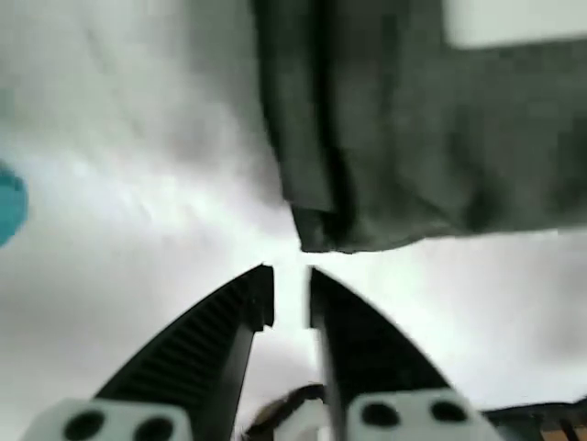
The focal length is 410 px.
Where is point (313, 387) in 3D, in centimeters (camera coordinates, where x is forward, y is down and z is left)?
(25.5, 10.3, -1.3)

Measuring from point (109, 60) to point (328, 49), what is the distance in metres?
0.06

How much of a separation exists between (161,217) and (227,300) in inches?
2.21

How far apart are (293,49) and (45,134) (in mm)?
83

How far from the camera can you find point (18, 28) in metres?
0.11

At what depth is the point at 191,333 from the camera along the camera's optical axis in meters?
0.10

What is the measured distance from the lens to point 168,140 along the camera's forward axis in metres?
0.14

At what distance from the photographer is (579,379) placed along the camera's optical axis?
26.9 cm

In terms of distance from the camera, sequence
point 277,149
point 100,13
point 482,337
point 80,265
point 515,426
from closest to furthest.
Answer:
point 100,13 < point 277,149 < point 80,265 < point 482,337 < point 515,426

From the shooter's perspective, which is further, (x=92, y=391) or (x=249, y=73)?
(x=92, y=391)

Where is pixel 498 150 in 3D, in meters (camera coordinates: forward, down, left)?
(0.137, -0.023, -0.068)

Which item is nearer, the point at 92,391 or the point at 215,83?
the point at 215,83

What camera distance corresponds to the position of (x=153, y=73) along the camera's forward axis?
12.0 cm

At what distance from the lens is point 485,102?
0.13 m

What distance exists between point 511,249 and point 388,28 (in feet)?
0.39

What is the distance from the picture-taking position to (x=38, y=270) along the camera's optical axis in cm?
17.2

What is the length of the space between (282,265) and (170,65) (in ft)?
0.31

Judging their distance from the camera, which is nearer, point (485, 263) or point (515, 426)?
point (485, 263)

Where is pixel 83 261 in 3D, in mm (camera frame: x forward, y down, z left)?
(170, 17, 86)

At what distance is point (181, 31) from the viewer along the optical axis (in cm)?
11.3

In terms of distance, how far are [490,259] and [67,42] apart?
0.18 meters

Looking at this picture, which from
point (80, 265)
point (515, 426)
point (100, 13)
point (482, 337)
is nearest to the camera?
point (100, 13)

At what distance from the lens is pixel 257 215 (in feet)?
0.53
